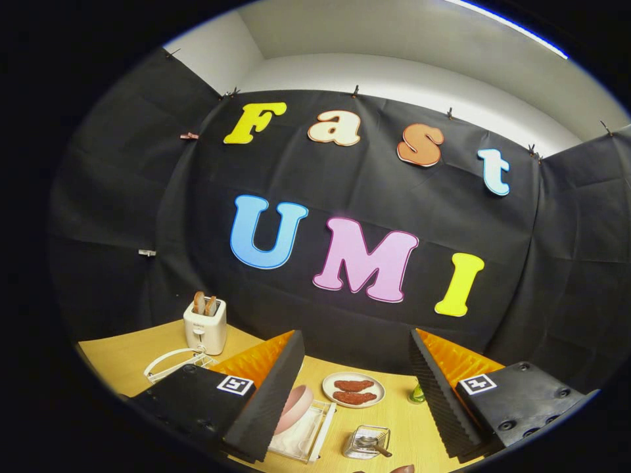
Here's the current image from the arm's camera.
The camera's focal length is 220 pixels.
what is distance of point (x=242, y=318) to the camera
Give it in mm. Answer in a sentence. From the viewpoint of this photo, point (x=242, y=318) is 851 millimeters away.
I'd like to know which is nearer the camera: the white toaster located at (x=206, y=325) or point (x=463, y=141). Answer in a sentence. Depth-wise, of the white toaster located at (x=206, y=325) and point (x=463, y=141), the nearer is the white toaster located at (x=206, y=325).
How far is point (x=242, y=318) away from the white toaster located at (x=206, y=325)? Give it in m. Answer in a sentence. The segment joining point (x=242, y=318) and the white toaster located at (x=206, y=325) has a length of 0.344 meters.
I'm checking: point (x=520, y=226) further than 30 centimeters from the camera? Yes.
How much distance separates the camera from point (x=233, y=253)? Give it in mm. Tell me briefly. Point (x=233, y=253) appears at a camera distance of 881 millimeters.
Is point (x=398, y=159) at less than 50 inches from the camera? Yes.
